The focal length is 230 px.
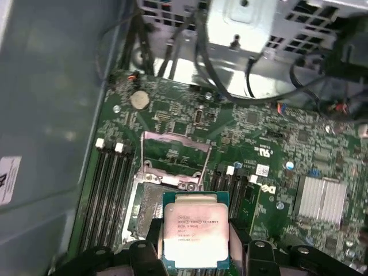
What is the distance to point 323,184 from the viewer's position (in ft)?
0.766

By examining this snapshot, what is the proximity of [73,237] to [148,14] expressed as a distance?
0.254 metres

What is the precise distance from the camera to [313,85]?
0.230 metres

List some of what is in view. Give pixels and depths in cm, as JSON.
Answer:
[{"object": "cpu cover", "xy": [175, 150], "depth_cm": 24.7}]

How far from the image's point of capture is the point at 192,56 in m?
0.266

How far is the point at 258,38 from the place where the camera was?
168 millimetres

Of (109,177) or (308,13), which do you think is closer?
(308,13)

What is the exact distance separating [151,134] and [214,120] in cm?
6.9

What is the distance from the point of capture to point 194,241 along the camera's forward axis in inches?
6.03

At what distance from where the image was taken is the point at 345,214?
24.0 centimetres

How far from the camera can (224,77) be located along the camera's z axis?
263 millimetres

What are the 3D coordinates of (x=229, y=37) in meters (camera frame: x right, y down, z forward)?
(0.035, -0.076, 0.169)

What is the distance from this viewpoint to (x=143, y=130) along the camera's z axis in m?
0.249

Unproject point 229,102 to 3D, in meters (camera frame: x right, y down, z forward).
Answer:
(0.051, -0.041, 0.249)

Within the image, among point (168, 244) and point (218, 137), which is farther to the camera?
point (218, 137)

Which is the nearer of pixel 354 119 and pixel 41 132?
pixel 41 132

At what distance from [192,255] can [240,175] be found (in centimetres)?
10.0

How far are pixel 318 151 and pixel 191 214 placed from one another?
0.564 feet
